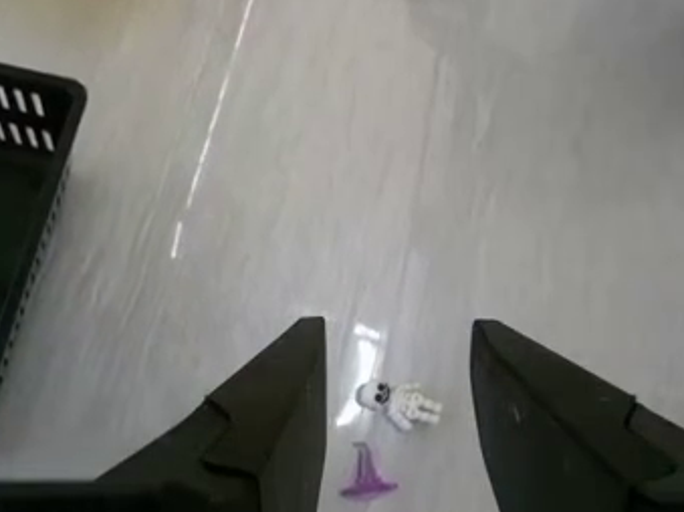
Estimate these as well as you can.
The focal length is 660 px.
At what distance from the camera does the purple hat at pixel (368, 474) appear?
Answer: 27.8 centimeters
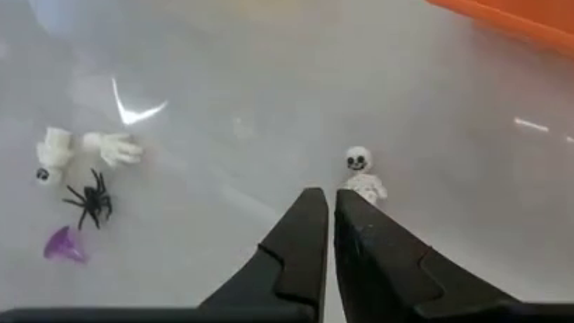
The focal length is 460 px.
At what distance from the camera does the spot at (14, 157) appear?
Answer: 29.7 centimeters
